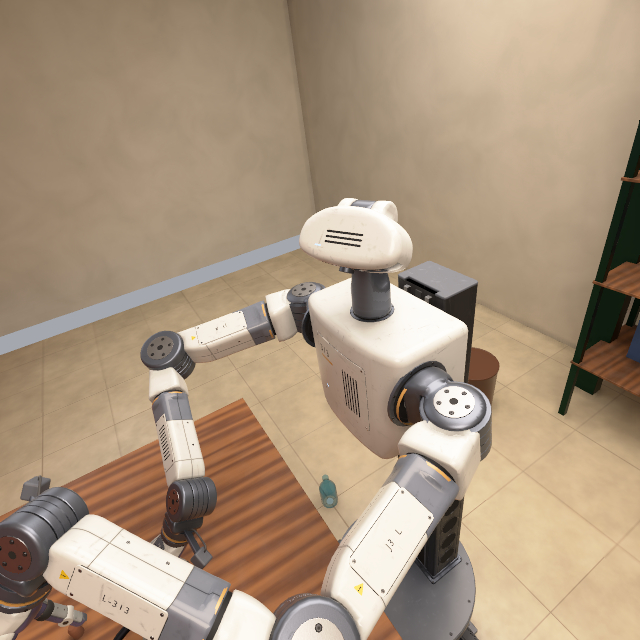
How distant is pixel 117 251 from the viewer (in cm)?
375.4

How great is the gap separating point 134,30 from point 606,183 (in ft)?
11.510

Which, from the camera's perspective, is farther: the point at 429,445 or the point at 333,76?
the point at 333,76

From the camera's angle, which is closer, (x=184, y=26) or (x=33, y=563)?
(x=33, y=563)

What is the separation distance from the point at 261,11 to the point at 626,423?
13.627 ft

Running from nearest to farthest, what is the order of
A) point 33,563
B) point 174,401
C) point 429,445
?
point 33,563
point 429,445
point 174,401

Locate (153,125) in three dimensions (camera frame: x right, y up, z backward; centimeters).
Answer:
(-145.5, 169.9, -348.4)

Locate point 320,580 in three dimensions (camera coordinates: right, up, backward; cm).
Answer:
(0.1, -57.2, -87.5)

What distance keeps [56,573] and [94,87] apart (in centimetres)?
379.3

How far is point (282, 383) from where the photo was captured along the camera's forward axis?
100.27 inches

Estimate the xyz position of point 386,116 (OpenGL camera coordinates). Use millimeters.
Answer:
(516, 1580, -3095)

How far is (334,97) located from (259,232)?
155.5 cm

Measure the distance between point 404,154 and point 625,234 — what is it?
1775 mm

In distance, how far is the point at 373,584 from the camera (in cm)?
44.0

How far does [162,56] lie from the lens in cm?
331.4

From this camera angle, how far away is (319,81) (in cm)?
366.0

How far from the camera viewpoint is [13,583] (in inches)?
16.44

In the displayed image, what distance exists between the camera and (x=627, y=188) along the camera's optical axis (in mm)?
1429

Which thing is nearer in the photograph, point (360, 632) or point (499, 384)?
point (360, 632)

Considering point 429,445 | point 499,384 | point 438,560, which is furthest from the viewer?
point 499,384

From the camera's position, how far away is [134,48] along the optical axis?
3.198 metres

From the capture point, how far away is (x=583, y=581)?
144.2 centimetres

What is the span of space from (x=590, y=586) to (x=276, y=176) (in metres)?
4.029
